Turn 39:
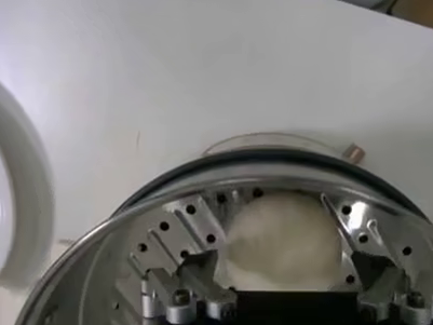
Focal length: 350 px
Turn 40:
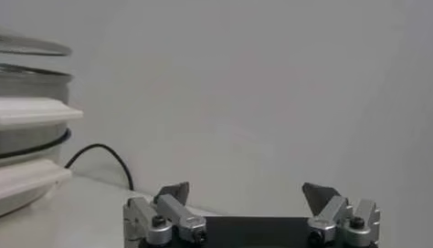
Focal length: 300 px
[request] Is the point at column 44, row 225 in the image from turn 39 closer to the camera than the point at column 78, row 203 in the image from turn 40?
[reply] yes
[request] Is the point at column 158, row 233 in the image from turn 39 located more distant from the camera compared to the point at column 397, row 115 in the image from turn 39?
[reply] no
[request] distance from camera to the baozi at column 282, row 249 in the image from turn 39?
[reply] 21.3 centimeters
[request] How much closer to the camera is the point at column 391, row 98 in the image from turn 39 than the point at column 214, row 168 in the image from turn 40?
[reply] 19.8 centimeters
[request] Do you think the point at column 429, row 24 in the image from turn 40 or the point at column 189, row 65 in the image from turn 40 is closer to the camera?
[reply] the point at column 429, row 24 in the image from turn 40
